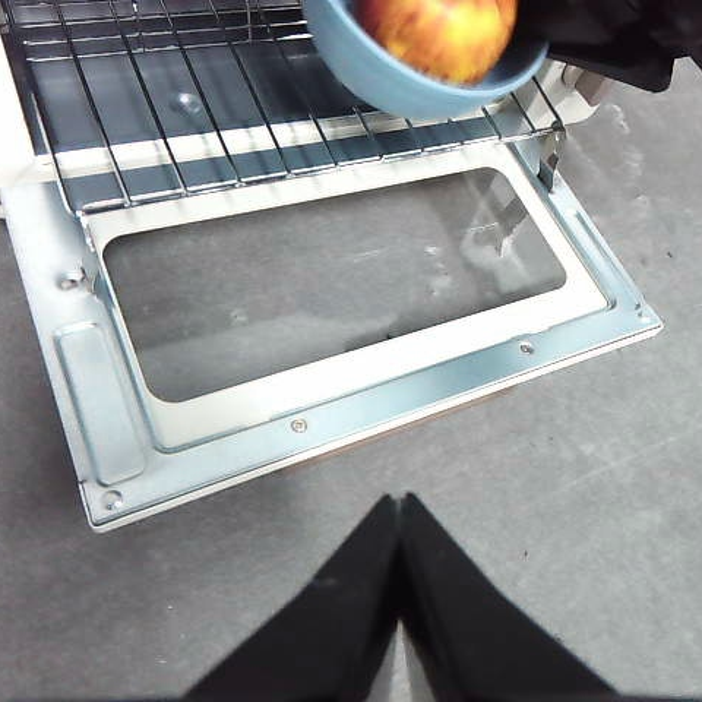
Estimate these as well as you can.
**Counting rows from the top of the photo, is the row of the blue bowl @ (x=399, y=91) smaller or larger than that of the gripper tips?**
smaller

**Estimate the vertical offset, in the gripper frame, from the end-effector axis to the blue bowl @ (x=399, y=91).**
7.6 cm up

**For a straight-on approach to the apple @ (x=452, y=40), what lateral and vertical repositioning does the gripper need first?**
2.0 cm right, 9.5 cm up

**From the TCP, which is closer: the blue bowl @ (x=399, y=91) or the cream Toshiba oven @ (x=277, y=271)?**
the blue bowl

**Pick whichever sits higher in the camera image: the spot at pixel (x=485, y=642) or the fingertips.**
the fingertips

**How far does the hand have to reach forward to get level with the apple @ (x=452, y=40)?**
about 19.6 cm

